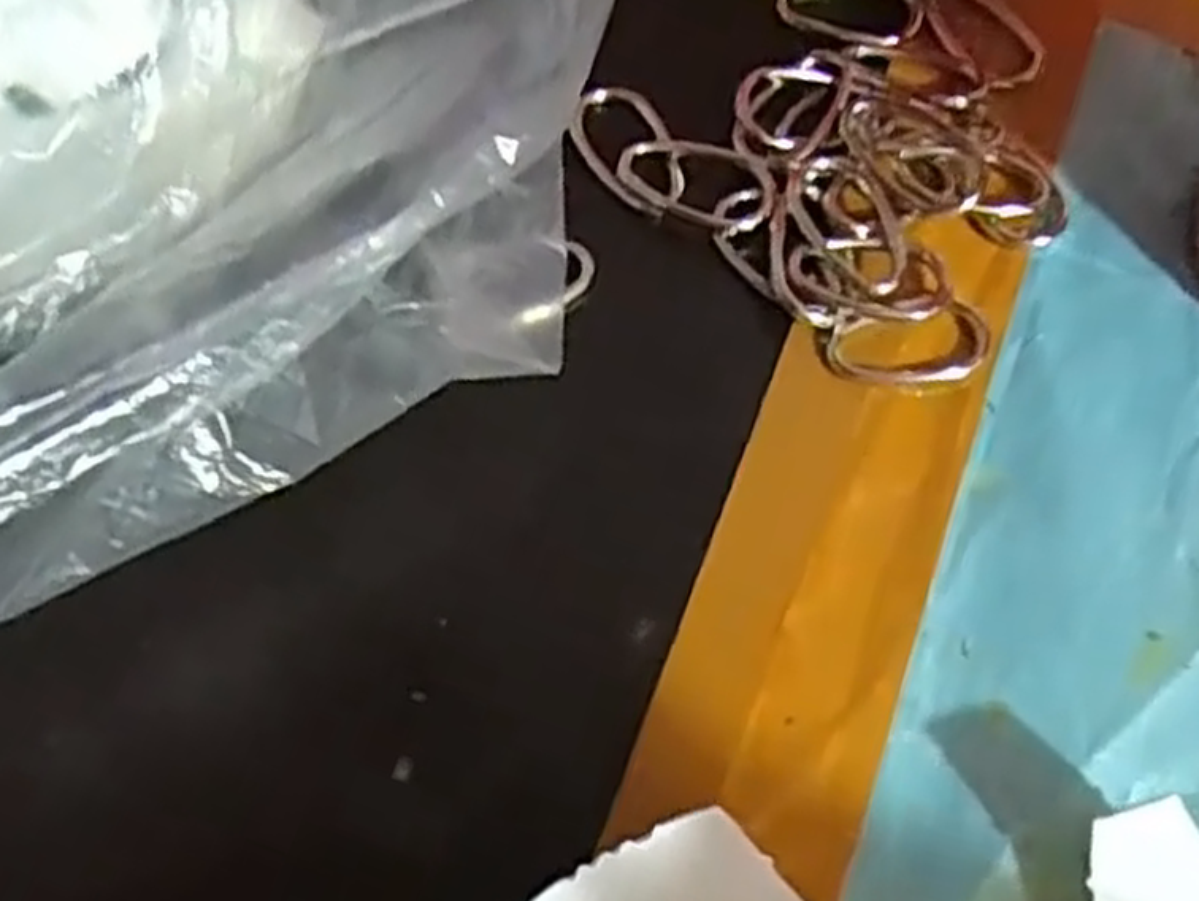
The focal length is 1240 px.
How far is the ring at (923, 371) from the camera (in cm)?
25.7
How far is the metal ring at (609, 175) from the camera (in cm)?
26.8
